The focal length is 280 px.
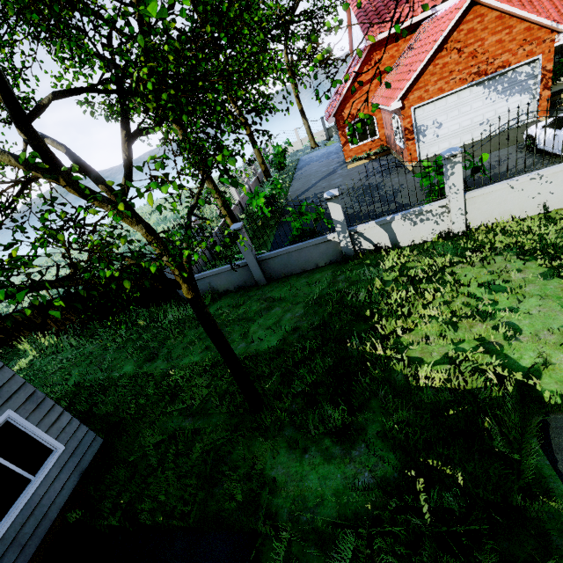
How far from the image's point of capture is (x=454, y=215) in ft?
27.2

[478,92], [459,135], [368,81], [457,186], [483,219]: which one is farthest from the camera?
[368,81]

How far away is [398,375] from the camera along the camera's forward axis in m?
5.35

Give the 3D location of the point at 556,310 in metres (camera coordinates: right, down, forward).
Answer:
(5.14, 0.53, 5.27)

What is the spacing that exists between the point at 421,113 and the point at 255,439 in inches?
608

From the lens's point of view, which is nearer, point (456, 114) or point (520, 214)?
point (520, 214)

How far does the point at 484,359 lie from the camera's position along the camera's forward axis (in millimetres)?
4980

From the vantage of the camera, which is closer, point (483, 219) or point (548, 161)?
point (483, 219)

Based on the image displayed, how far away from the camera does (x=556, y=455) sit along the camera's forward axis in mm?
3805

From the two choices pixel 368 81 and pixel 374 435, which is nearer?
pixel 374 435

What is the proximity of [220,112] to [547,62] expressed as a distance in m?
16.0

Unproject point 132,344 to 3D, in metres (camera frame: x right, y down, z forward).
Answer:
(-5.49, 2.31, 10.36)

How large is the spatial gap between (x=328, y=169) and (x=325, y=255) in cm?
1464

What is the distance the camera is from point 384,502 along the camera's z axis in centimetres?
395

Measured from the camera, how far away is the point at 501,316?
218 inches

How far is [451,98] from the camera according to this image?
13008mm

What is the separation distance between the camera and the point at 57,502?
5512 mm

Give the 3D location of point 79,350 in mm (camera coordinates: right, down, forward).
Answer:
(-8292, 2836, 11562)

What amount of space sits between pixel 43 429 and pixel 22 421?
17.2 inches

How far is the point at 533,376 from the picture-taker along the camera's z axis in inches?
179

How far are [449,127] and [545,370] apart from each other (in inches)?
523

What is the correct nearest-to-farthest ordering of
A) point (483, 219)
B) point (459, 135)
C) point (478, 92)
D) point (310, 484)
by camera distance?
point (310, 484)
point (483, 219)
point (478, 92)
point (459, 135)

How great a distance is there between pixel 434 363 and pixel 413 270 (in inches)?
116
